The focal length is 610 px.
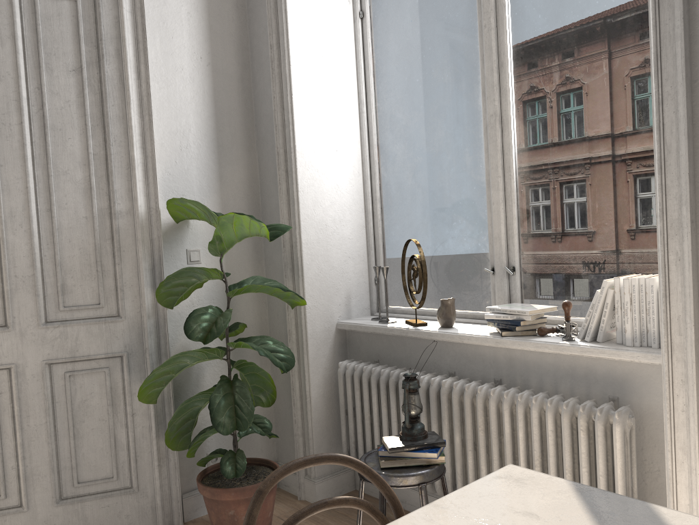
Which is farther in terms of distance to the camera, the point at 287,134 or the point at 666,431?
the point at 287,134

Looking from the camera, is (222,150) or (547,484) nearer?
(547,484)

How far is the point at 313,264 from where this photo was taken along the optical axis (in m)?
3.20

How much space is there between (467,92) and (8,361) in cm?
250

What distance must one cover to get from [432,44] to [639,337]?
1752 mm

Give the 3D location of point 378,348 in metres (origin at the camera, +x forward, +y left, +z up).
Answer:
(3.17, -0.15, -0.42)

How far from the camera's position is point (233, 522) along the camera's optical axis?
8.97 ft

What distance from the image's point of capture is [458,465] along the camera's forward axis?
2.57 metres

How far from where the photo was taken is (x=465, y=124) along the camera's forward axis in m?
2.93

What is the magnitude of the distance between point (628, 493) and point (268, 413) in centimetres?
197

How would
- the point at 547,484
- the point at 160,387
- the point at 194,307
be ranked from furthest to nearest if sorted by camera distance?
the point at 194,307, the point at 160,387, the point at 547,484

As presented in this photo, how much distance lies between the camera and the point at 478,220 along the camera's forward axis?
291cm

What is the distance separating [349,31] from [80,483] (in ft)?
8.96

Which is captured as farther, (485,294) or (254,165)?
(254,165)

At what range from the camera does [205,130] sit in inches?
126

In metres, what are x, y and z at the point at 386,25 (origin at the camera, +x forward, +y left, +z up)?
(3.28, -0.20, 1.31)

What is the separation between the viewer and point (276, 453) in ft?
11.4

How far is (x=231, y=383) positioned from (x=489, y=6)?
2.08 metres

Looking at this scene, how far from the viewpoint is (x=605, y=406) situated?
2.11m

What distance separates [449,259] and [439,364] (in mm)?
547

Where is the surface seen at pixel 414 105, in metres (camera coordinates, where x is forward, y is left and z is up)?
(3.17, -0.34, 0.85)

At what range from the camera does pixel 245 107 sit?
336cm

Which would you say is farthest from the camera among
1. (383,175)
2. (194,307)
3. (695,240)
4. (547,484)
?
(383,175)
